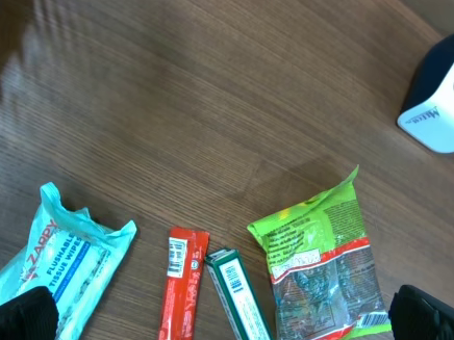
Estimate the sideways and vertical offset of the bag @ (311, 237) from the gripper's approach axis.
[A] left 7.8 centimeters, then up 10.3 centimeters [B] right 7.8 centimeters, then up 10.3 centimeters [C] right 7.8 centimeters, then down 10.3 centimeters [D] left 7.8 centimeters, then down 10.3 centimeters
C
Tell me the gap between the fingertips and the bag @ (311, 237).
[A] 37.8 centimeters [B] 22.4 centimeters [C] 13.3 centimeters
B
